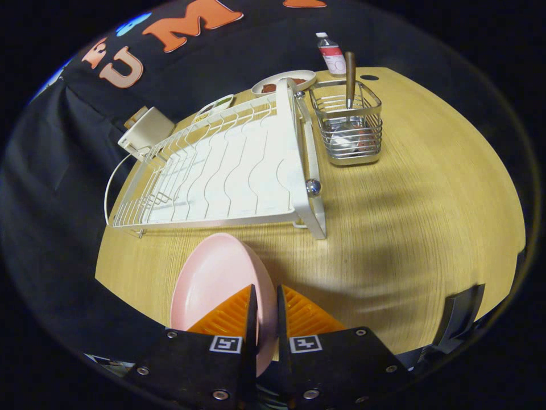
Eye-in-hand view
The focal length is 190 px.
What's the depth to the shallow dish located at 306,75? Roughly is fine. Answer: 41cm.
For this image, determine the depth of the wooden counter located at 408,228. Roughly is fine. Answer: 17cm.
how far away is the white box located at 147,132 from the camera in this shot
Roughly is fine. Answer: 49cm.
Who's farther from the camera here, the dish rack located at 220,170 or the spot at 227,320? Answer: The dish rack located at 220,170.
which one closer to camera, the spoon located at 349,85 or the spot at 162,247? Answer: The spoon located at 349,85.
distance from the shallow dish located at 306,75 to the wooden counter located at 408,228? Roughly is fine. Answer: 52cm.
